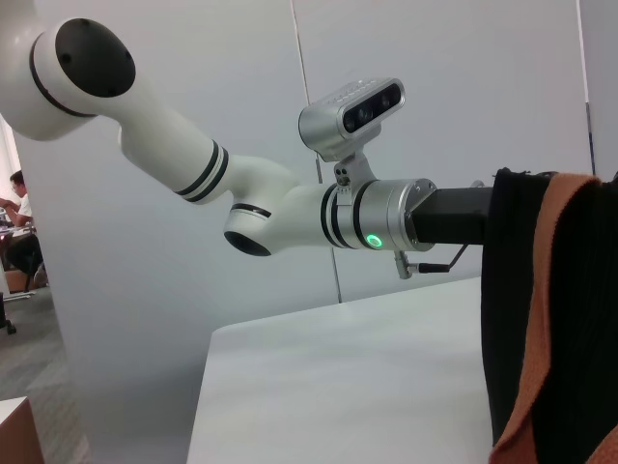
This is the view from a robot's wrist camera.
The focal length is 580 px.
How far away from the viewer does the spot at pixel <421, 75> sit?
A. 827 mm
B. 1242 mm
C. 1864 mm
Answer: A
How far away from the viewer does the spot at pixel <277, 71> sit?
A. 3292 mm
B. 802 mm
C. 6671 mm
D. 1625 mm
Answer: B
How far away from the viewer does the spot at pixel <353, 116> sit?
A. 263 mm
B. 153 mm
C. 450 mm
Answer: C
